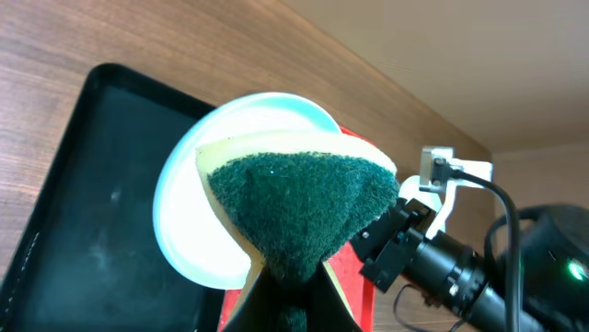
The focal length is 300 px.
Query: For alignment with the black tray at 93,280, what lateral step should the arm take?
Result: left: 19.3 cm
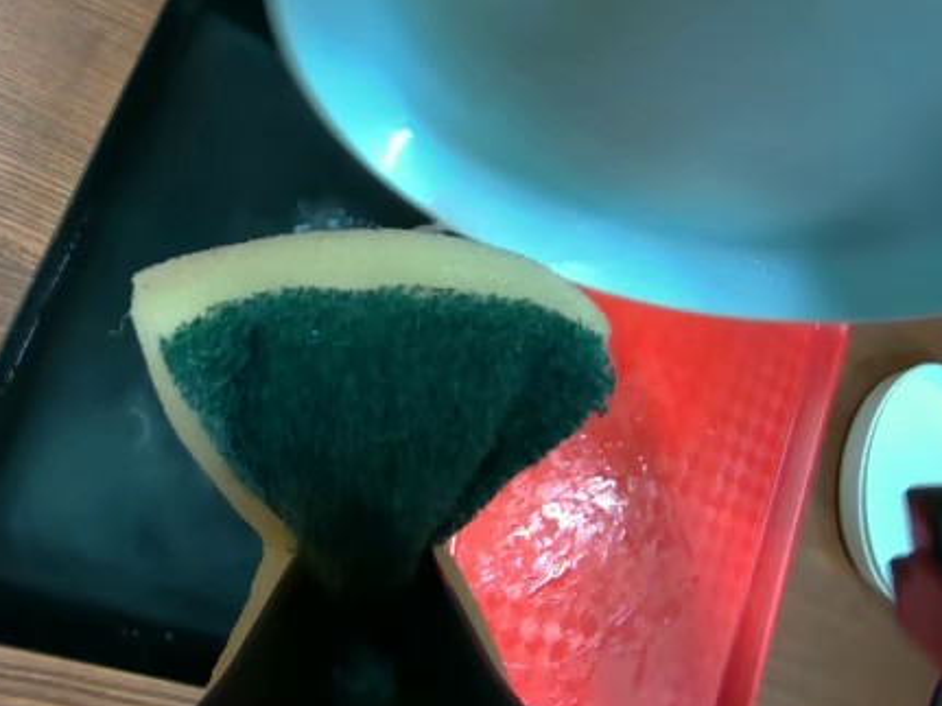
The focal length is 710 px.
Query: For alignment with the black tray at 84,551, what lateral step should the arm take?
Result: left: 11.4 cm
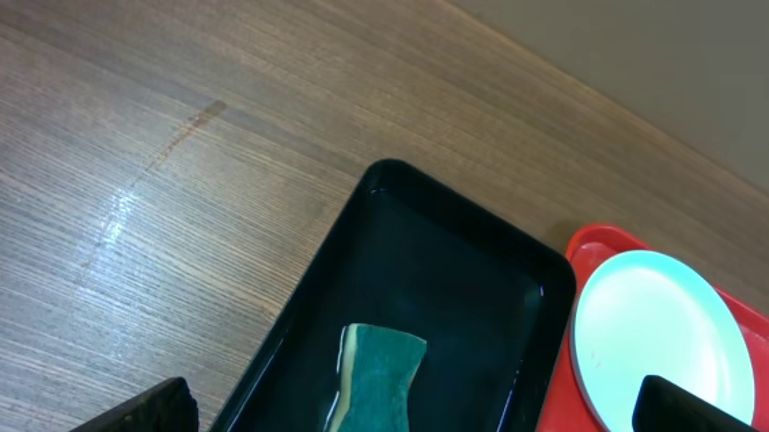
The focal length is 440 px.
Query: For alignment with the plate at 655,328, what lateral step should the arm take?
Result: right: 21.7 cm
